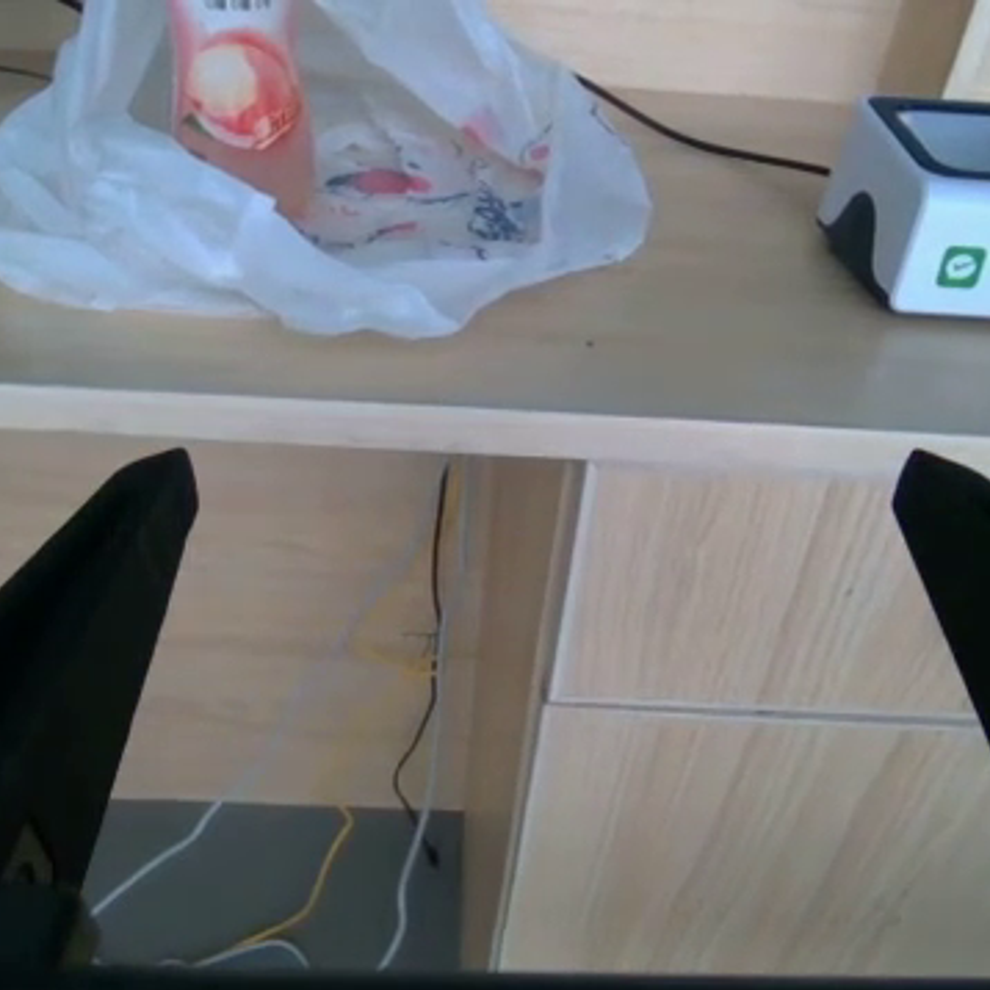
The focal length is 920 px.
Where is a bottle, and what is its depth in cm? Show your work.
Pixel: (239, 81)
Endpoints: (175, 112), (304, 108)
Size in pixels = √((304 − 175)² + (112 − 108)²) = 129 px
True size ≈ 5.8 cm
Depth = focal length × true size / size in pixels = 920 × 5.8 / 129 = 41.4 cm
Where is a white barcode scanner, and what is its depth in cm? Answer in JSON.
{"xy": [980, 219], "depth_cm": 37.8}
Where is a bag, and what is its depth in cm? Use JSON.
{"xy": [477, 170], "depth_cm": 49.9}
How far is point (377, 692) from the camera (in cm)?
111.4
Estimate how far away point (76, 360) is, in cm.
33.1
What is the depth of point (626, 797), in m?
0.458
